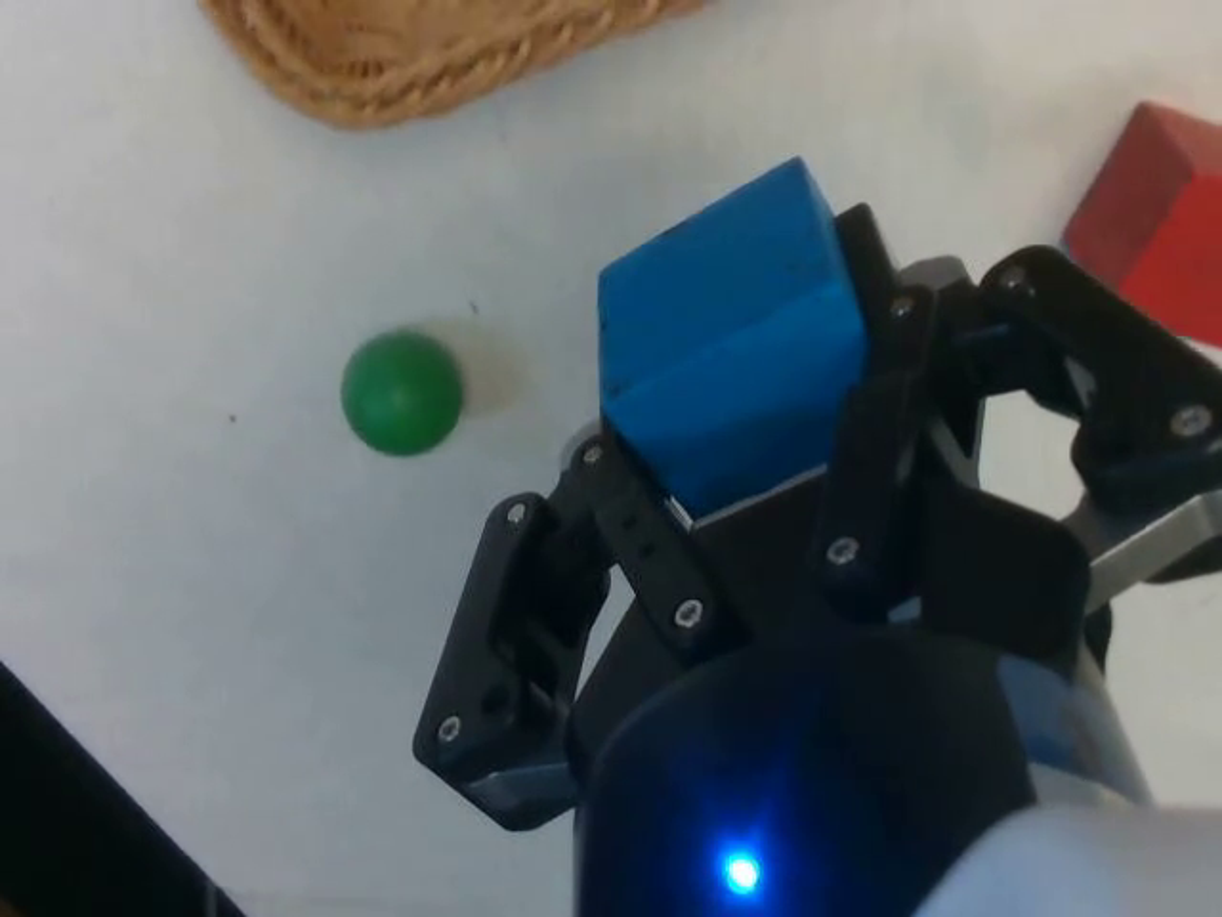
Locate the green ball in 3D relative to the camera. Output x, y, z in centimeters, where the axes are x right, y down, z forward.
-7.4, -2.9, 40.3
